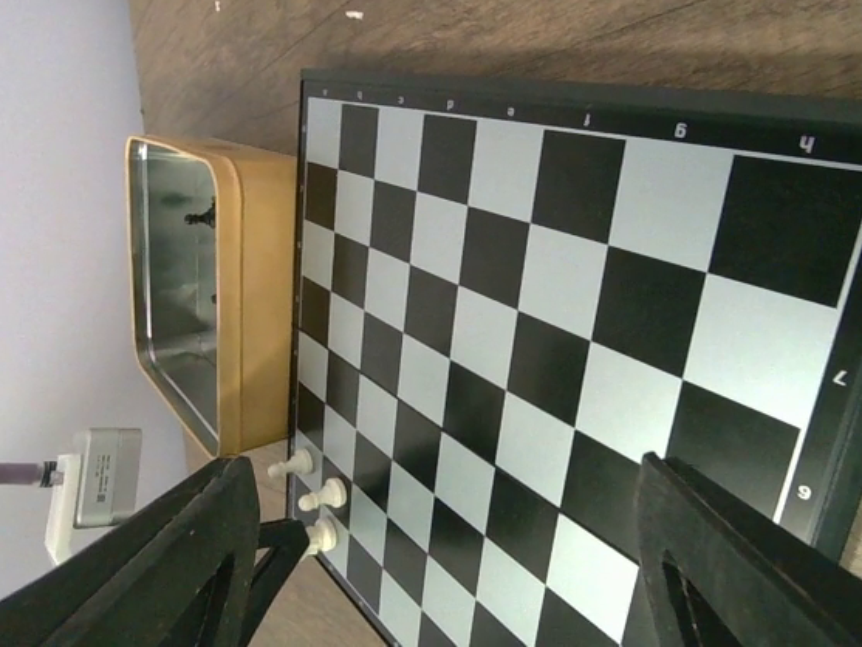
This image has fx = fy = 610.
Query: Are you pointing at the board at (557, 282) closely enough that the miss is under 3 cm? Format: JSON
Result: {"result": false}
